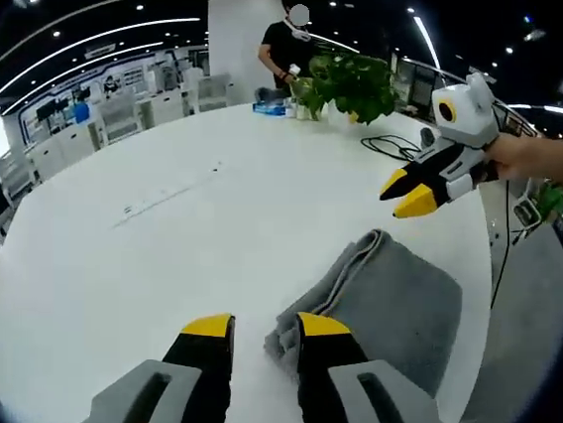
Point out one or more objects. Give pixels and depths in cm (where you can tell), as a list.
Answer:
- potted plant [355,78]: 55.8 cm
- white table [162,246]: 26.1 cm
- black cable [390,144]
- person [285,42]: 122.2 cm
- grey towel [380,300]: 17.9 cm

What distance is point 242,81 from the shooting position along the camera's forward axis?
2671 millimetres

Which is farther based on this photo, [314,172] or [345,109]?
[345,109]

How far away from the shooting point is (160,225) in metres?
0.293

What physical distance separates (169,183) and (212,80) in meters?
2.563

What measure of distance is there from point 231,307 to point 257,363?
6.9 cm

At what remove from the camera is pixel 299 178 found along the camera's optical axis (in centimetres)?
42.0

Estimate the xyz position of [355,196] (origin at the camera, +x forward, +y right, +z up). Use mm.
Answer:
(383, 141, 30)

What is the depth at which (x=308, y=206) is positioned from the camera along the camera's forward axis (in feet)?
1.144

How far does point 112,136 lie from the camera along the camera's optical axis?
1.697 m

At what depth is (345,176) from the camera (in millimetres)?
441

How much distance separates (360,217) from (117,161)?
0.682 metres

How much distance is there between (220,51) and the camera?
8.590 ft

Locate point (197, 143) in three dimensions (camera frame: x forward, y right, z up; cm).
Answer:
(56.5, -24.6, 20.3)

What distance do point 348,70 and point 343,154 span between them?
1.061 ft

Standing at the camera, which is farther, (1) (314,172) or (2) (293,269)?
(1) (314,172)

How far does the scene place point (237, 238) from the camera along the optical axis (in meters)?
0.283

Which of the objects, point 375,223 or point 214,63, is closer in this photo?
point 375,223
